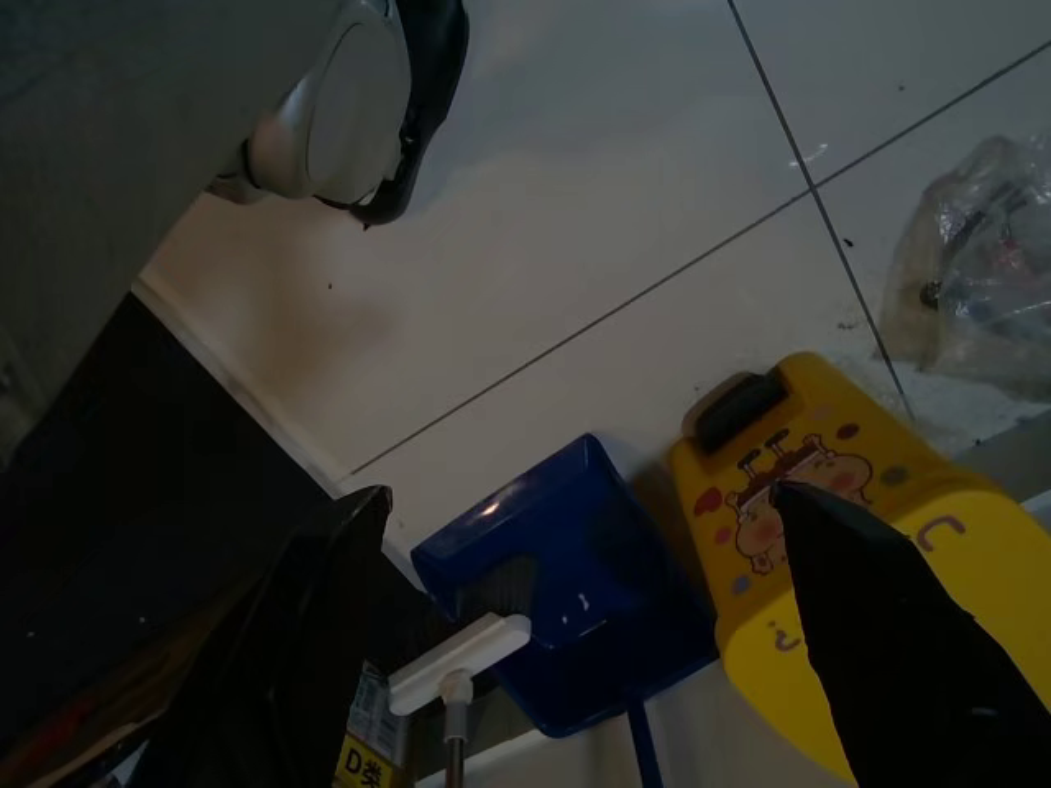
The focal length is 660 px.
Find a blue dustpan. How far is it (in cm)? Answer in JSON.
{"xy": [567, 591], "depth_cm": 79.9}
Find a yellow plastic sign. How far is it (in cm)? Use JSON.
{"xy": [754, 598], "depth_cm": 47.5}
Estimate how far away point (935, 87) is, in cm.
57.4
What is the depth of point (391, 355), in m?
0.689
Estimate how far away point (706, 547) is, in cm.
56.9
